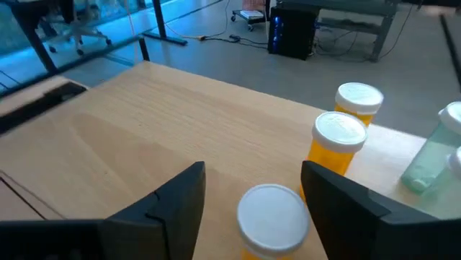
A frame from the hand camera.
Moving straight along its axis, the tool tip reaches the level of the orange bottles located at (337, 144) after 13 millimeters.
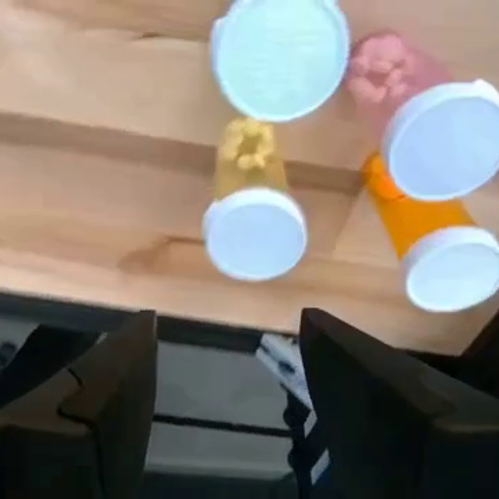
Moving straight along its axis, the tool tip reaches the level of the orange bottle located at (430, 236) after 19 millimeters.
